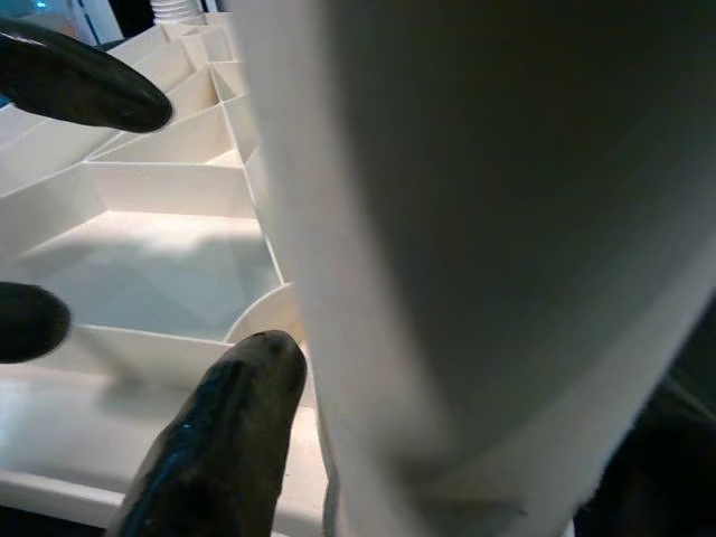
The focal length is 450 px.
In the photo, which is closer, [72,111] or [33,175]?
[72,111]

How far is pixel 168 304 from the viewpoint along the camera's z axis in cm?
21.0

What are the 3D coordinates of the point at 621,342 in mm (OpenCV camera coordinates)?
(35, 11, 61)

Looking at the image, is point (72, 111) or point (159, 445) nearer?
point (159, 445)

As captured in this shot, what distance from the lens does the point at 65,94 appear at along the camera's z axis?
0.13 m

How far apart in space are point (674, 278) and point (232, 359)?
0.07 m

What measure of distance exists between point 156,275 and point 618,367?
0.21m

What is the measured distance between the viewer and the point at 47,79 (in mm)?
127

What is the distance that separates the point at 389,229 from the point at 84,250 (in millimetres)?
239

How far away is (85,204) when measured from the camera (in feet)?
0.86

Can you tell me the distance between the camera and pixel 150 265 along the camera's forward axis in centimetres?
23.3

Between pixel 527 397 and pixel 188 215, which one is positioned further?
pixel 188 215

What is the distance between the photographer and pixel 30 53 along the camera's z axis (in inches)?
4.81

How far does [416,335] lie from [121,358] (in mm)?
155

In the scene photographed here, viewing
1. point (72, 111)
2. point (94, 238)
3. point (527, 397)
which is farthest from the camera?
point (94, 238)

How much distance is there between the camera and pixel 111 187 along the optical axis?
26.7cm

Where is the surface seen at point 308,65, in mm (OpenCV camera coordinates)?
(-6, -24, 55)

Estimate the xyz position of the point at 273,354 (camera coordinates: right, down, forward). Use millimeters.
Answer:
(-15, 16, 82)

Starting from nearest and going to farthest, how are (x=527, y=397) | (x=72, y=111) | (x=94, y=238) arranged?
(x=527, y=397)
(x=72, y=111)
(x=94, y=238)

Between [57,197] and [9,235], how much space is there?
33 millimetres

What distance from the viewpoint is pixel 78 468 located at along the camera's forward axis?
14.8 cm

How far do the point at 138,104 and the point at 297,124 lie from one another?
0.261ft

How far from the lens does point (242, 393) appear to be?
0.230 feet
